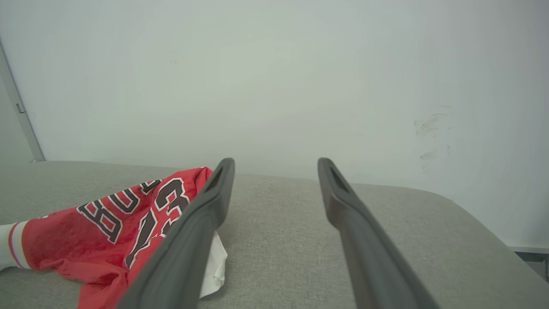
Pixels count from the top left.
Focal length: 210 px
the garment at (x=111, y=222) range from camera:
25.5 cm
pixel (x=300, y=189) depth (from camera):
43.8 cm
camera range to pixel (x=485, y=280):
25.2 cm
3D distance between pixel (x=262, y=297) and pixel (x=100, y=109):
79.6 cm
